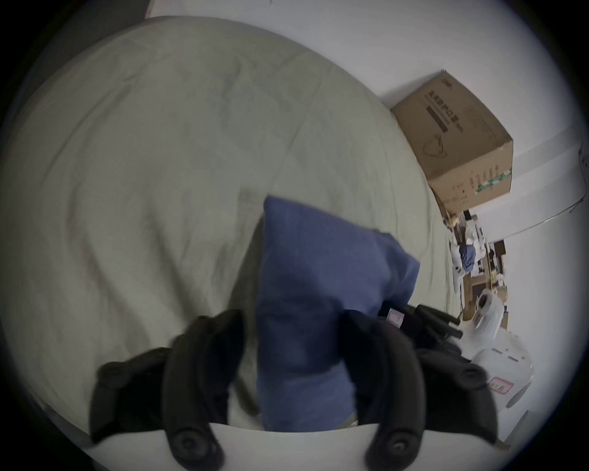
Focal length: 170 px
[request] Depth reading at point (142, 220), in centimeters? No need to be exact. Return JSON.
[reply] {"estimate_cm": 9}
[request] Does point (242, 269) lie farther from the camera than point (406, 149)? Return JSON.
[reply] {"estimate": false}
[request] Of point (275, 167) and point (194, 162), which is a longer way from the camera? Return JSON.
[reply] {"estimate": "point (275, 167)"}
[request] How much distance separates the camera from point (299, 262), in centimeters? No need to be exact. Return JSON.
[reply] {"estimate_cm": 14}
